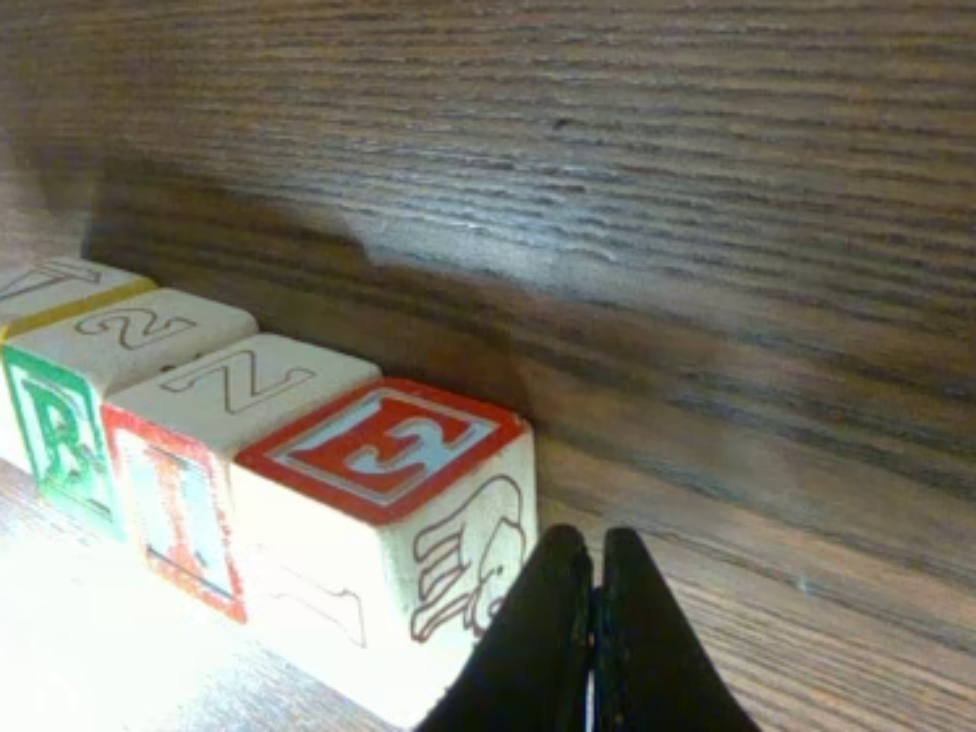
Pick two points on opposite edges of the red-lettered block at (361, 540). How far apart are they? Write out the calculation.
Actual span: about 4.2 cm
Edges: (291, 659), (451, 392)
Span in the image = sqrt((451 - 291)^2 + (659 - 392)^2) = 311 px
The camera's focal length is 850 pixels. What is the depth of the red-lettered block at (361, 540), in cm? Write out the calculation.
Distance = focal length * actual span / span in the image = 850 * 4.2 / 311 = 11.5 cm
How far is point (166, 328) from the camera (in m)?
0.14
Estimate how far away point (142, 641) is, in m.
0.22
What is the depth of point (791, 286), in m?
0.09
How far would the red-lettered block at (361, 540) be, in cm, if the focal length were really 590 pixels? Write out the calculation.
Distance = focal length * actual span / span in the image = 590 * 4.2 / 311 = 8.0 cm
